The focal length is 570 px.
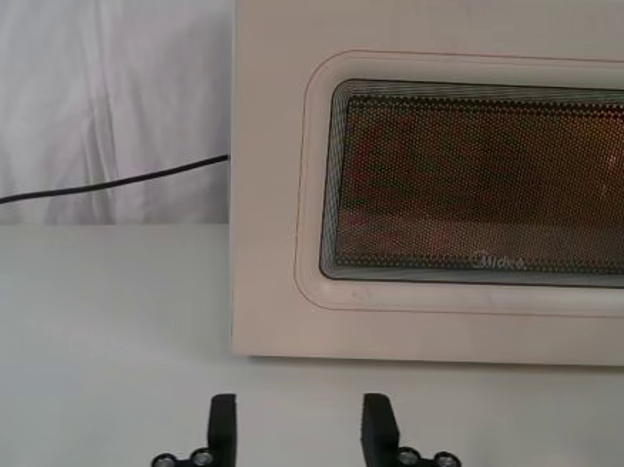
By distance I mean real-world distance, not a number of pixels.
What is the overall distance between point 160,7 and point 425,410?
1.613ft

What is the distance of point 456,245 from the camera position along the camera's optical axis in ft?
1.21

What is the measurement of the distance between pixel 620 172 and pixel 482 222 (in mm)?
88

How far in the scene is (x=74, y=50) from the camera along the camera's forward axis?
60.1cm

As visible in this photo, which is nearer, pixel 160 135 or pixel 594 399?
pixel 594 399

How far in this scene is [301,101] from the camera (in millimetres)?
312

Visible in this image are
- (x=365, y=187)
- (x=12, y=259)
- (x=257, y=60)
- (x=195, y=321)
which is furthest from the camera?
(x=12, y=259)

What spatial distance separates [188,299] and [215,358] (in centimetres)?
8.5

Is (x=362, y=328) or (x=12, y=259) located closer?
(x=362, y=328)

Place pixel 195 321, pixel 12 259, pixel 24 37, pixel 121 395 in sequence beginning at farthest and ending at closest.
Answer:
pixel 24 37 > pixel 12 259 > pixel 195 321 > pixel 121 395

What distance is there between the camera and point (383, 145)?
0.33 m

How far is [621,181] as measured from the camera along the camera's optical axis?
0.36 m

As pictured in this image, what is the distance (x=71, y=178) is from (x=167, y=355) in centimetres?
33.8

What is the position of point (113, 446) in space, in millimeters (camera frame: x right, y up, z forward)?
(-119, -128, 332)

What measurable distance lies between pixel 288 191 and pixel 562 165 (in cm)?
16.7

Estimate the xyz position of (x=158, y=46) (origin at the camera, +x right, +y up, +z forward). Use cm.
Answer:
(-17.2, 21.0, 61.6)

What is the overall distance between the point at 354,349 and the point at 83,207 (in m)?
0.42

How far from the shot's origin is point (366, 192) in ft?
1.13

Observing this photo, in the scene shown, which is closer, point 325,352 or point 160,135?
point 325,352

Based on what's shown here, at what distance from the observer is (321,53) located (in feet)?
0.99

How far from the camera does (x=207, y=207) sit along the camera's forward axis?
691 millimetres

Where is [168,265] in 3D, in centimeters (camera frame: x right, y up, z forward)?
(-13.7, -3.1, 53.3)

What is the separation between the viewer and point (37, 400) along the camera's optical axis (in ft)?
1.19
